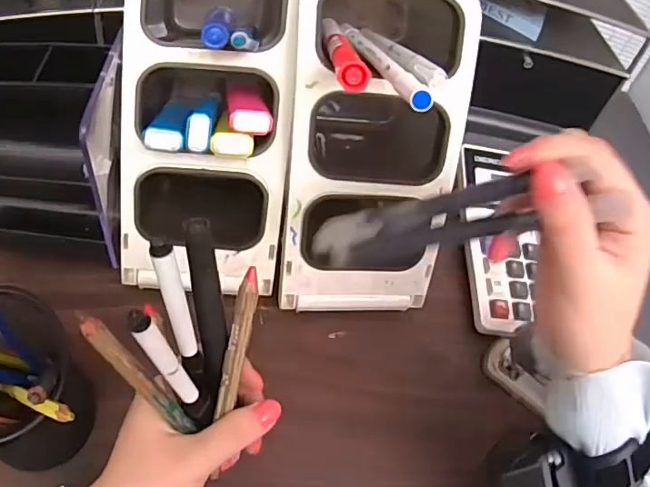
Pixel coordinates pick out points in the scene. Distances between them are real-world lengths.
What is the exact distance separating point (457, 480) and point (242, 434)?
176 millimetres

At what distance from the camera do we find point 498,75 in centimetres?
227.0

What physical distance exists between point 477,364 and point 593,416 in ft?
0.557

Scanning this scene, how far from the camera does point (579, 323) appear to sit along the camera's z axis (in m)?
0.217

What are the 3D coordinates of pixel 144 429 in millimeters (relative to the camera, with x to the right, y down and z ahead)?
(-91, 96, 265)

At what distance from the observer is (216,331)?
265 millimetres

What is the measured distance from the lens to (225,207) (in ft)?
1.310

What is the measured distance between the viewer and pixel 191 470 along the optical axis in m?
0.257

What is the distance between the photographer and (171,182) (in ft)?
1.277

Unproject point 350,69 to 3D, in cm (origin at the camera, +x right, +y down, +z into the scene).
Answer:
(1.5, -8.5, 26.7)

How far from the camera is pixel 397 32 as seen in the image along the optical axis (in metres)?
0.395

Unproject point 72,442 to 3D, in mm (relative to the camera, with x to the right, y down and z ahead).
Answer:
(-158, 127, 313)

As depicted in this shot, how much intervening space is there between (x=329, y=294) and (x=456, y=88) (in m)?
0.162

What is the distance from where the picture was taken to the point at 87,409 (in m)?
0.323

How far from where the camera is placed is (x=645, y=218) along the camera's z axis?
20.8cm

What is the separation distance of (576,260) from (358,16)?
26.2 centimetres
